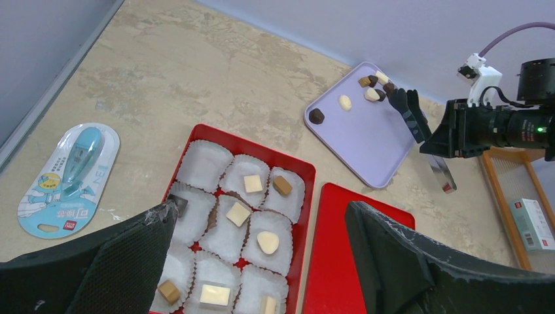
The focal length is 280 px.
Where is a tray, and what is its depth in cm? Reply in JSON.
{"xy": [364, 133], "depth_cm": 60.5}
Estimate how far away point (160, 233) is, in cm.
12.6
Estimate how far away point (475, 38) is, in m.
0.615
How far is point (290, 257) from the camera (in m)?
0.410
